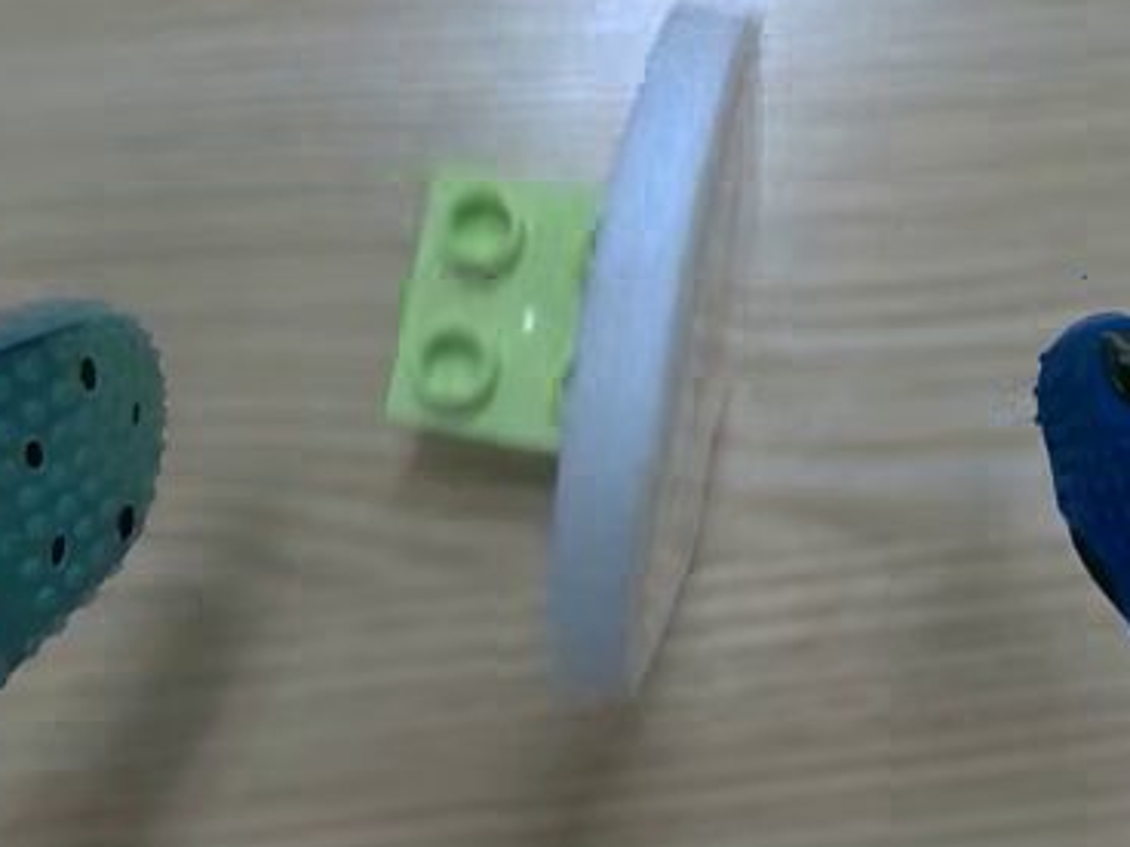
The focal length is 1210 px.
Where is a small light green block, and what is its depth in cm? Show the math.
Position in the image: (492, 296)
Edges: (468, 436), (513, 183)
Apparent span = √((513 - 468)² + (436 - 183)²) = 257 px
Actual span ≈ 3.1 cm
Depth = focal length × actual span / apparent span = 1210 × 3.1 / 257 = 14.6 cm
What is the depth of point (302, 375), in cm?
16.6
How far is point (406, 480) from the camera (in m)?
0.165
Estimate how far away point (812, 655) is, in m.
0.165
